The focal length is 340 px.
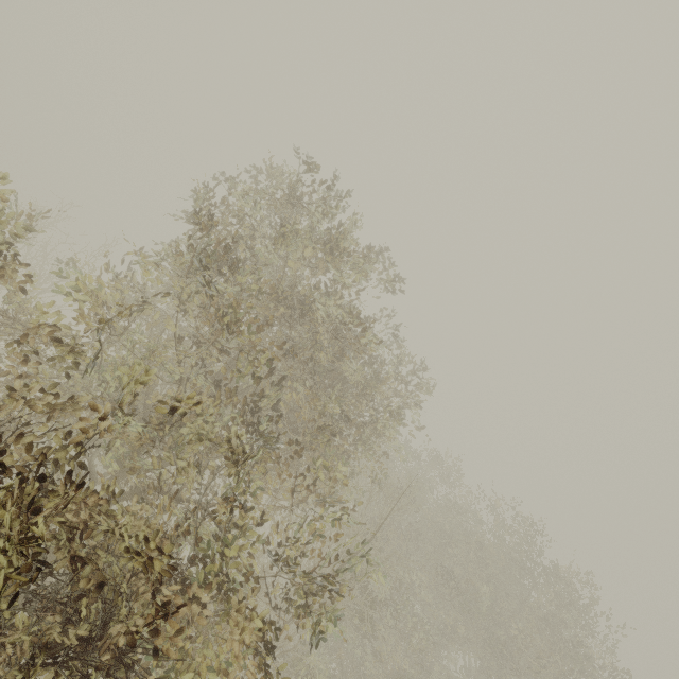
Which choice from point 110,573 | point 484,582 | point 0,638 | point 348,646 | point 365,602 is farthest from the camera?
point 484,582

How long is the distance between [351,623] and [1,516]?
13805 millimetres

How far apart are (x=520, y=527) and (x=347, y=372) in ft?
37.2

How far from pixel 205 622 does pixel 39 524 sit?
6.47 ft

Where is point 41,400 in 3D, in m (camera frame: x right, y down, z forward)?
(-2.66, 0.54, 3.03)

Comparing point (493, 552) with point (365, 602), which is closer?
point (365, 602)

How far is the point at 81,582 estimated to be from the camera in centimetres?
273

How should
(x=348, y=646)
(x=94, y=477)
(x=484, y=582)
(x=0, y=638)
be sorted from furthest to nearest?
(x=484, y=582)
(x=348, y=646)
(x=94, y=477)
(x=0, y=638)

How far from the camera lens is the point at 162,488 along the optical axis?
197 inches

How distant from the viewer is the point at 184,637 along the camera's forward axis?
3.78m

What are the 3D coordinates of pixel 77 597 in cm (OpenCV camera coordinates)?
(-231, 228, 299)

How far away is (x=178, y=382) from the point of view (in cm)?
598

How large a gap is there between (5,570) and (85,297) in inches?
121

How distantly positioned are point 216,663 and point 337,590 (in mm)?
1424

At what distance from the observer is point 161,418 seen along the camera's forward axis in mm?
5891

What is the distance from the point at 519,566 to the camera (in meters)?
13.1

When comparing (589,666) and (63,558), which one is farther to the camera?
(589,666)

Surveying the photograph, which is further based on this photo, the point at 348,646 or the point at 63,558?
the point at 348,646

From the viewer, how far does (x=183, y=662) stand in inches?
148

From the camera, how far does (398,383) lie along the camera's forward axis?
856cm

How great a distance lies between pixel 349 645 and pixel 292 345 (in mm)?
12005

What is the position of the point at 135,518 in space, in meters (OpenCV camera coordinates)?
(-2.12, 1.86, 3.53)

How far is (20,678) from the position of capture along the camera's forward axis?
2623mm
